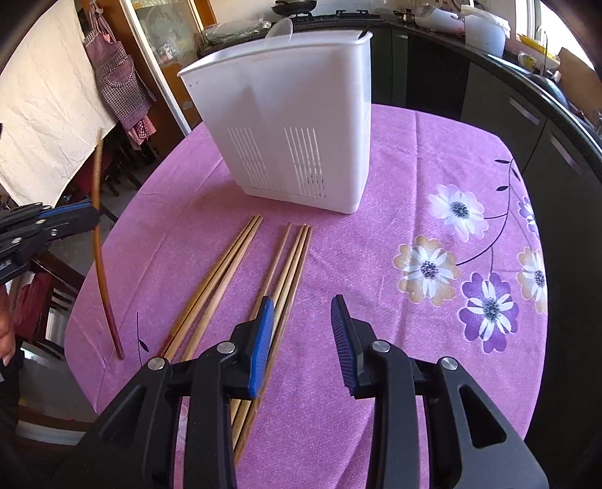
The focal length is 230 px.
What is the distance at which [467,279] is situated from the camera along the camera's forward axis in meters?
0.16

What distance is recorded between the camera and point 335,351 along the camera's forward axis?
0.522 ft

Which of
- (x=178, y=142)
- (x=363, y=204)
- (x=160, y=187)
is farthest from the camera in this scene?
(x=178, y=142)

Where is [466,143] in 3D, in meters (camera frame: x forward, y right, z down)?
(0.248, 0.245, -0.153)

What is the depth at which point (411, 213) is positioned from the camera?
207mm

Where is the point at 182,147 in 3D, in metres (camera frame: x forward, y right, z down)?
(0.368, -0.219, -0.190)

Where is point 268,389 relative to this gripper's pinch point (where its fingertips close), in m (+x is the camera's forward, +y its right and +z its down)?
(0.023, -0.024, 0.071)

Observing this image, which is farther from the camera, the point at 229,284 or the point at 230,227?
the point at 230,227

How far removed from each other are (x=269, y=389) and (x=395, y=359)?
120 millimetres

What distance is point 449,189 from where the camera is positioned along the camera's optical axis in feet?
0.70

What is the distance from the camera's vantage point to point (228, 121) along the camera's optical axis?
161 mm

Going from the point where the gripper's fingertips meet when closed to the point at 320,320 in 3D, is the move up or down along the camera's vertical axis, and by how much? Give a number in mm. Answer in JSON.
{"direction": "down", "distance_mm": 20}

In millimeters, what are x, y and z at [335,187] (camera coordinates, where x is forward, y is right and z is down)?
(189, 31, -51)

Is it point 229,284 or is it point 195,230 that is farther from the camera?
point 195,230

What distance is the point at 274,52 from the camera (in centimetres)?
9.7

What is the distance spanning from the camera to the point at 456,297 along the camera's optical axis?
158 mm

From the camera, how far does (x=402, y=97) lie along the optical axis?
1.21 metres

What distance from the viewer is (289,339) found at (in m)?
0.17

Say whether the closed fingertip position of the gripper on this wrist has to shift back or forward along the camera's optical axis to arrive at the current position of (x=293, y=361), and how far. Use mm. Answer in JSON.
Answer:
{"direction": "forward", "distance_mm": 32}

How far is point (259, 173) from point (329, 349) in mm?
165

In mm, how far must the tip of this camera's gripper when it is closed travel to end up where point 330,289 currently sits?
61

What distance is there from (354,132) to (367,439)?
21.5 cm

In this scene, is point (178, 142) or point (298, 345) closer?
point (298, 345)

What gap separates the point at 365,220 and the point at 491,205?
0.16m

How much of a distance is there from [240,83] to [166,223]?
0.685 ft

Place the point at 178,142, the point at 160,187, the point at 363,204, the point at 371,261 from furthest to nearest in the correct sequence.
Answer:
the point at 178,142 > the point at 160,187 > the point at 363,204 > the point at 371,261

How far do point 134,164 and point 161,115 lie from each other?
1265 mm
